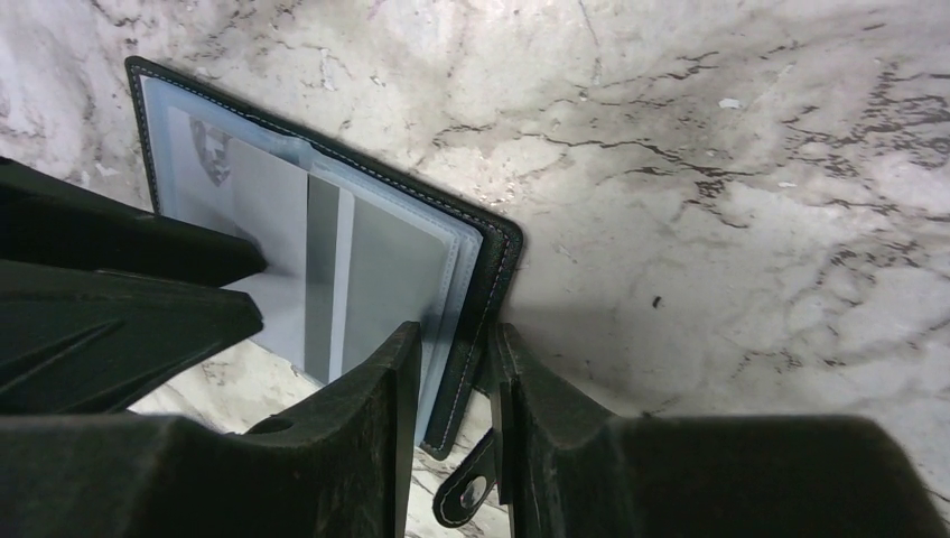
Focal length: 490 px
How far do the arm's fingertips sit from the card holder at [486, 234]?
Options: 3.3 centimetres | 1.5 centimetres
3.3 centimetres
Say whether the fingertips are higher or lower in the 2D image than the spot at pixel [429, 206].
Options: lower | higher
lower
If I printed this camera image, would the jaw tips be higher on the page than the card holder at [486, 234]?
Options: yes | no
no
